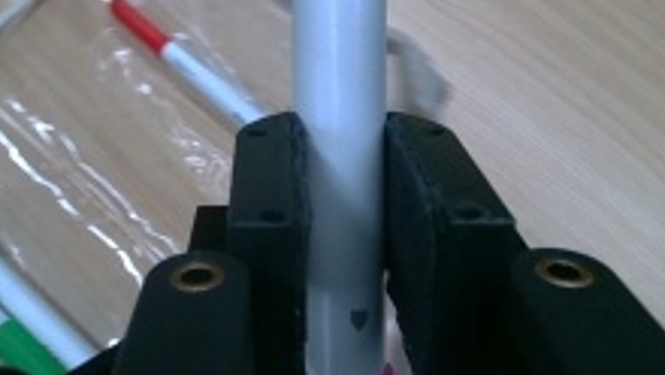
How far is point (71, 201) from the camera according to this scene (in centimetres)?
33.2

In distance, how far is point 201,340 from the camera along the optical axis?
2.43 inches

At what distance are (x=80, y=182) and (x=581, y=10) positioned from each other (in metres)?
0.299

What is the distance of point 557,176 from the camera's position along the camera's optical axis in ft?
1.174

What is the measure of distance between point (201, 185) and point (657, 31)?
0.275 metres

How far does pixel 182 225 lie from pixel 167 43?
0.098 metres

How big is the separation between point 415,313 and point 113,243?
27.1 cm

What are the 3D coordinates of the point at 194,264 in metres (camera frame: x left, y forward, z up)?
(0.015, 0.073, -0.008)

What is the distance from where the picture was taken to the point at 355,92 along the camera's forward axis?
4.18 inches

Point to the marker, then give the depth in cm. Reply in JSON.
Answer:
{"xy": [340, 46], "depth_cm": 10.7}

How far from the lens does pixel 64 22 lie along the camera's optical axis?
359 mm

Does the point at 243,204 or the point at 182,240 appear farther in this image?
the point at 182,240

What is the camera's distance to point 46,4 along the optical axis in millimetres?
361

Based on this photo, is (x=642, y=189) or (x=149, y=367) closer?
(x=149, y=367)

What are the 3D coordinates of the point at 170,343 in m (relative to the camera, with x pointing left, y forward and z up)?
(0.015, 0.061, -0.014)

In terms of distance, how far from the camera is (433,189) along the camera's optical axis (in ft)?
0.275

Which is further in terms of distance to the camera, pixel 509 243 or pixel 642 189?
pixel 642 189

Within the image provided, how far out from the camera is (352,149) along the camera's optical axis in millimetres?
104
